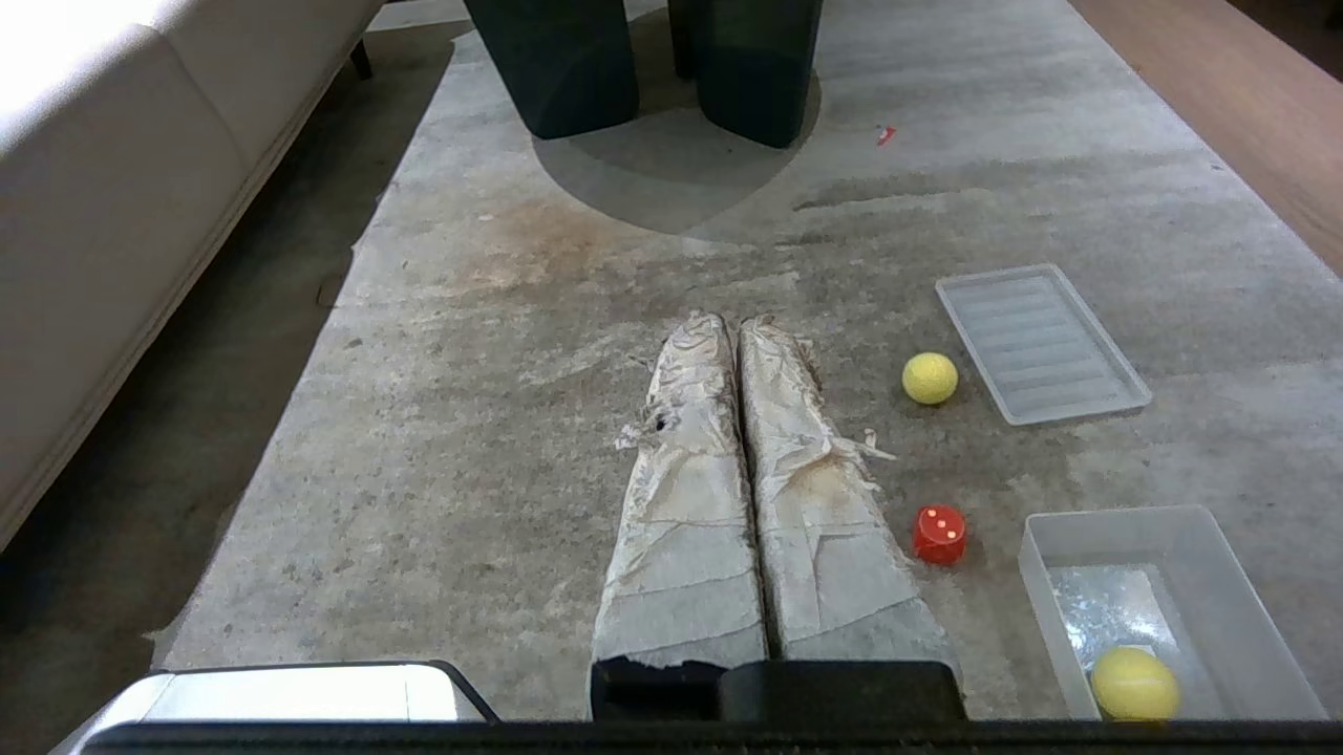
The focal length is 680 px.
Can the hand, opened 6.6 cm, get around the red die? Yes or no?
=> Yes.
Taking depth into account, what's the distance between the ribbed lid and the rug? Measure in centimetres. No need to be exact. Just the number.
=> 70
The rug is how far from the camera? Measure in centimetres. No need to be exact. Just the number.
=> 102
